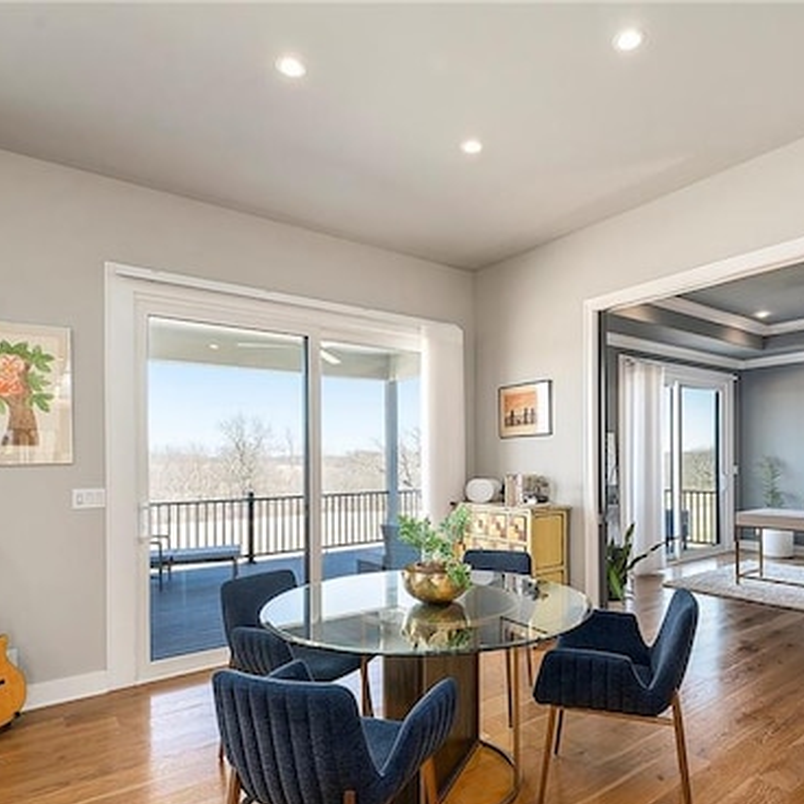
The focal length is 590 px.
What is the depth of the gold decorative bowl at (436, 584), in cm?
238.9
